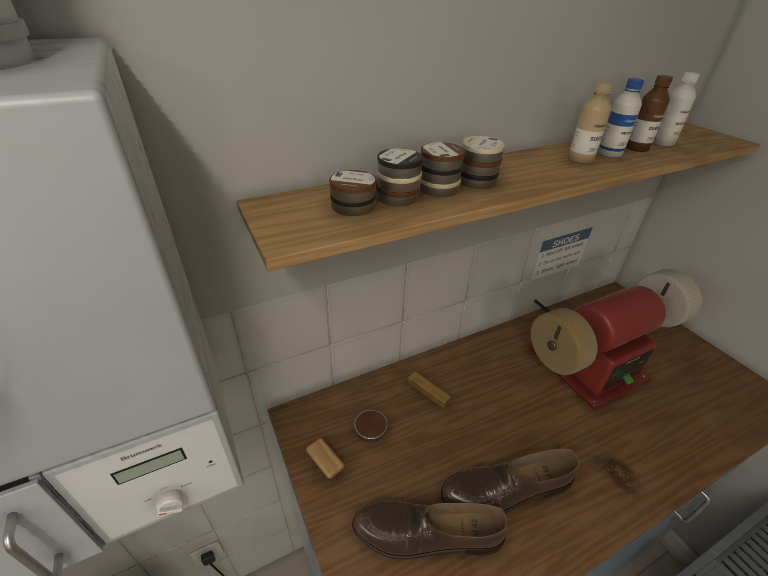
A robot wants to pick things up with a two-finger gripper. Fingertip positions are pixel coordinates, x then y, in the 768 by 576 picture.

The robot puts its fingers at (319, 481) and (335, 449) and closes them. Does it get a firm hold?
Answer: Yes

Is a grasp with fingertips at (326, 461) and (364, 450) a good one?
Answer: No

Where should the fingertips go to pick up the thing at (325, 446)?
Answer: [[305, 468], [344, 457]]

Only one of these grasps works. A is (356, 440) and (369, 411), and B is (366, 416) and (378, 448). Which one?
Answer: A

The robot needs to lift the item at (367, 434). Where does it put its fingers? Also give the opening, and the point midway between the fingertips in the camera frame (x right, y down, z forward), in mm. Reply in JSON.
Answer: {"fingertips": [[352, 432], [389, 424]], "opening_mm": 90, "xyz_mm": [-31, 335, 995]}

